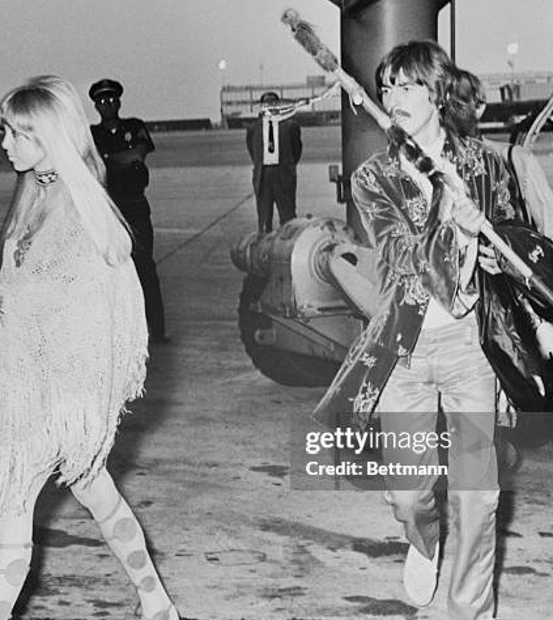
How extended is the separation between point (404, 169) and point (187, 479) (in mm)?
2563

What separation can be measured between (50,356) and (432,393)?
46.4 inches

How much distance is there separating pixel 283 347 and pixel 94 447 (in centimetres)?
422

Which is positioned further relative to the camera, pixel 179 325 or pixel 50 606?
pixel 179 325

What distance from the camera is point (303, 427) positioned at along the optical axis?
291 inches

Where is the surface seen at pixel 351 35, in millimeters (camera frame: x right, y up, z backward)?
(390, 1432, -7937)

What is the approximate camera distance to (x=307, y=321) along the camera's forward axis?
774 centimetres

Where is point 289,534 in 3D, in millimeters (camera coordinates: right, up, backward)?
(48, -831, -5614)

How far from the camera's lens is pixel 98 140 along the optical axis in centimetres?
950

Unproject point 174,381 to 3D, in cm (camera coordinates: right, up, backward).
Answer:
(-58, -40, -859)

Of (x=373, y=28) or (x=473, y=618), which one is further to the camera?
(x=373, y=28)

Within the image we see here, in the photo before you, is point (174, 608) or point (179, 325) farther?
point (179, 325)

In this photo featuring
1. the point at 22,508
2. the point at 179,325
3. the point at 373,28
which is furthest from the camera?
the point at 179,325

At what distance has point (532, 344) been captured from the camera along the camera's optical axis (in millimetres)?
4393

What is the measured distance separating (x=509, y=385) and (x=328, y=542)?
1.45 m

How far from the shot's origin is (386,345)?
4.33 meters

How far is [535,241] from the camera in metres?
4.41

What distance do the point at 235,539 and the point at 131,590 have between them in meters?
0.70

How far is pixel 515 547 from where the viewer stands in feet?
17.7

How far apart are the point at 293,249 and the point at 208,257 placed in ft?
24.9

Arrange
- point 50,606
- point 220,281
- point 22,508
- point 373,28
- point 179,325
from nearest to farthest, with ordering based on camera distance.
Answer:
point 22,508 < point 50,606 < point 373,28 < point 179,325 < point 220,281

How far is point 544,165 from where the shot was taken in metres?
29.0

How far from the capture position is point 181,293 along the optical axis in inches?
484
